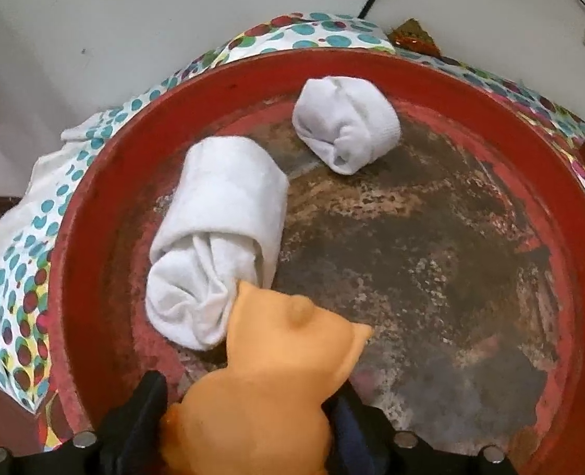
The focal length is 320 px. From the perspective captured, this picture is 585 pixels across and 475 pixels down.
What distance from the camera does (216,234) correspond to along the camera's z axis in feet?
0.350

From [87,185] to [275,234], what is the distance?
0.102m

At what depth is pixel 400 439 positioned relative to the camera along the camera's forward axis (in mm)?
70

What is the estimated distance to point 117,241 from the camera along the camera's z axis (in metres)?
0.154

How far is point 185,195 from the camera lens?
0.381 feet

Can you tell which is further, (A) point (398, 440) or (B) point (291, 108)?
(B) point (291, 108)

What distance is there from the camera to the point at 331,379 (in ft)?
0.307

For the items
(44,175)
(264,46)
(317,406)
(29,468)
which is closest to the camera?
(29,468)

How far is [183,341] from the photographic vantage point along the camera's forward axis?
0.111 meters

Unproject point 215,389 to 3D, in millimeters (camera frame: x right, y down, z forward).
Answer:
(-22, 44, 84)

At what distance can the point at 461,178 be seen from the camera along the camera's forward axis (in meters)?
0.196

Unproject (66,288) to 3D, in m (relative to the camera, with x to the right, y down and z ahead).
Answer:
(-0.093, 0.018, 0.108)

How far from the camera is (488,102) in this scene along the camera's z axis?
0.663 ft

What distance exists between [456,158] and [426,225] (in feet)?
0.252

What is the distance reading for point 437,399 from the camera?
120mm

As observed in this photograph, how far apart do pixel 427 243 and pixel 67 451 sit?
0.180m

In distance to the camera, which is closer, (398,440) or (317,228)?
(398,440)

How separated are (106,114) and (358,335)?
0.604 meters

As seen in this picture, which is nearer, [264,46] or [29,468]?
[29,468]

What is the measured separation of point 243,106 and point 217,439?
8.58 inches

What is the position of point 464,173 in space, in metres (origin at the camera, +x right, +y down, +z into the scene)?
(0.122, -0.048, 0.199)

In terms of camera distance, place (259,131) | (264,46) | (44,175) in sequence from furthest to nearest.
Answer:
(44,175) > (264,46) > (259,131)

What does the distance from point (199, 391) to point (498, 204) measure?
21.0 cm
